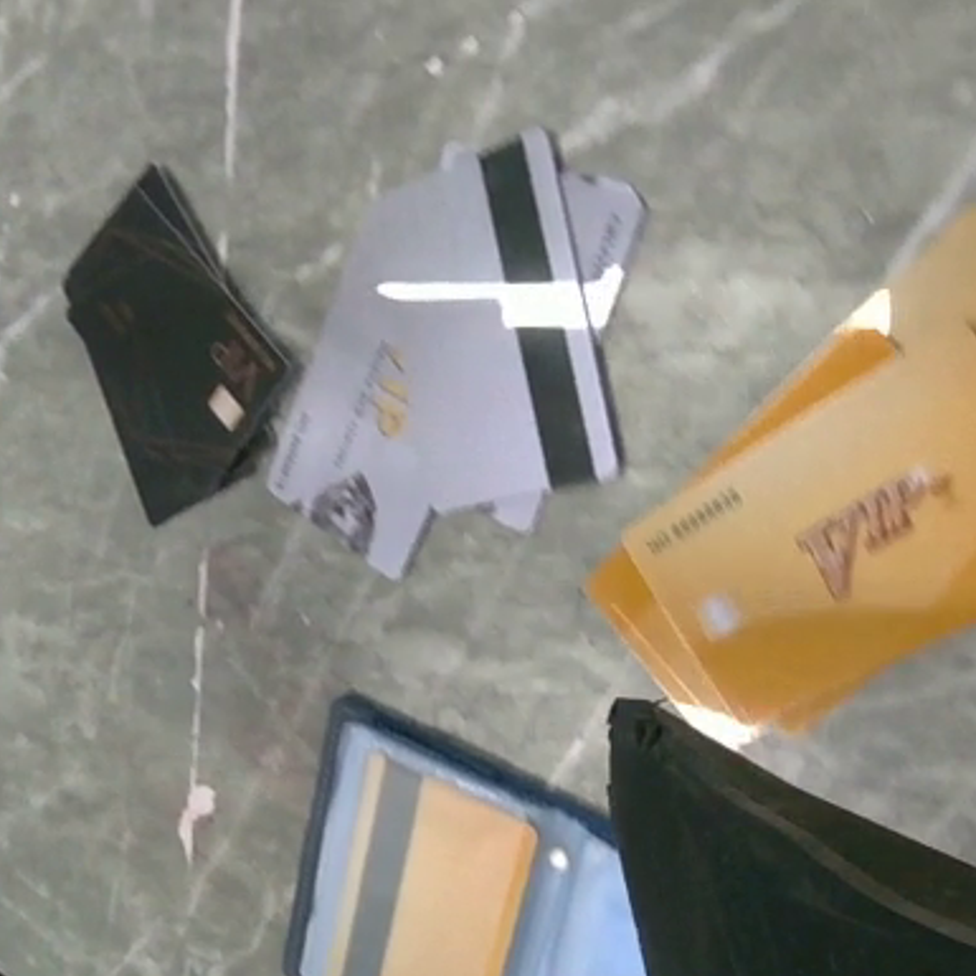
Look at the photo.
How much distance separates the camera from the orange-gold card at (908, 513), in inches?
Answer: 9.0 inches
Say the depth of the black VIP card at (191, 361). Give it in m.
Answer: 0.342 metres
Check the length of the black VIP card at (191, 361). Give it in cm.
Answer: 9.7 centimetres
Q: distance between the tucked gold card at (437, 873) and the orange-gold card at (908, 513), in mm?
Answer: 155 millimetres
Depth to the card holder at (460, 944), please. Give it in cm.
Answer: 31.0 centimetres
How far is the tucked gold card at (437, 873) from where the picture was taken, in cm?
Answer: 31.0 centimetres
